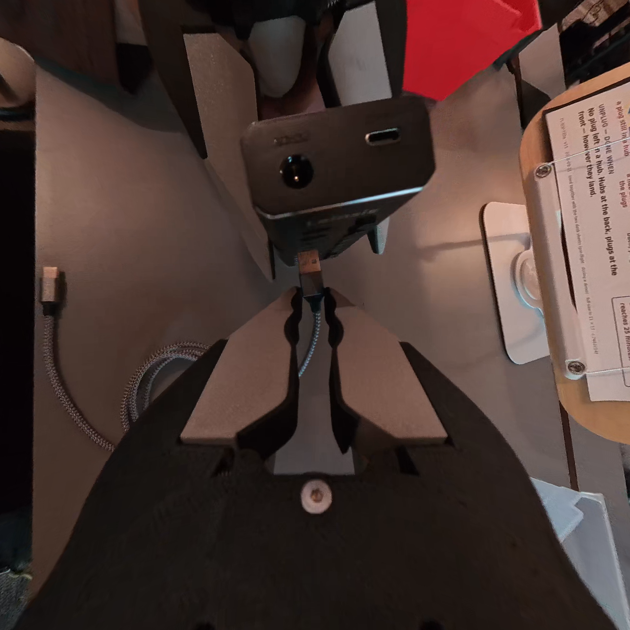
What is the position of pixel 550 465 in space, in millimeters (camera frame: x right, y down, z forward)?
(330, 210, 370)

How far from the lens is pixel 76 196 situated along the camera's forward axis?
0.175 metres

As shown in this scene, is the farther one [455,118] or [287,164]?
[455,118]

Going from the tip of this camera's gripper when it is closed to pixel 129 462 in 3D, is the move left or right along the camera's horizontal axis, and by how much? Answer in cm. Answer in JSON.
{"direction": "left", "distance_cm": 4.1}

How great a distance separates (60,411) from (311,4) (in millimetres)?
245

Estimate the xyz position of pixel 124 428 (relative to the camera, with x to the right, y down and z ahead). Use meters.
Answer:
(-0.125, 0.074, 0.173)

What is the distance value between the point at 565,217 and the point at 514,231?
0.139 meters

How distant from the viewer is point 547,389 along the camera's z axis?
385mm

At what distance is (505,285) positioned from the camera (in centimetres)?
36.2

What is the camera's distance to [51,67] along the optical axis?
0.574 ft

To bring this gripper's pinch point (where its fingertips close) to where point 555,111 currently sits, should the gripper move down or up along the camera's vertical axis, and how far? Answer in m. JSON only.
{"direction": "up", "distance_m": 0.184}

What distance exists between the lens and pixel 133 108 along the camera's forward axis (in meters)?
0.194

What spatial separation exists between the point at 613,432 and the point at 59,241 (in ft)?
1.575

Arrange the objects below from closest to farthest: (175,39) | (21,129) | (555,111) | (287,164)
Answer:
(287,164) < (175,39) < (555,111) < (21,129)

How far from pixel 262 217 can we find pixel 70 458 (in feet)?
0.645

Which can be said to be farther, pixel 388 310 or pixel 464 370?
pixel 464 370

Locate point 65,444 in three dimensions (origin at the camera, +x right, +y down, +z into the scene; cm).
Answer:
(-15.2, 7.9, 16.1)

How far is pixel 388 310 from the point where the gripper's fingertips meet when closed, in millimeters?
147

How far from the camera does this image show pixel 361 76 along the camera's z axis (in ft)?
0.375

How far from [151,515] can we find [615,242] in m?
0.374

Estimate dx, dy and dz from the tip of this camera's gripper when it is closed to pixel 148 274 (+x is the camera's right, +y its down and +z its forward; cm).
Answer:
(-11.8, -1.5, 3.5)

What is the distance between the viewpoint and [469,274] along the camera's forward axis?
33.8 centimetres

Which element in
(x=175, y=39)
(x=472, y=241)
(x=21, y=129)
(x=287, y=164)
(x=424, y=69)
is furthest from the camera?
(x=21, y=129)

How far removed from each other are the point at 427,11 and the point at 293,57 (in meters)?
0.196

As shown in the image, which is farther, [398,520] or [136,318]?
[136,318]

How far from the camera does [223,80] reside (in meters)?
0.106

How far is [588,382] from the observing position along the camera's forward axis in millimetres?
252
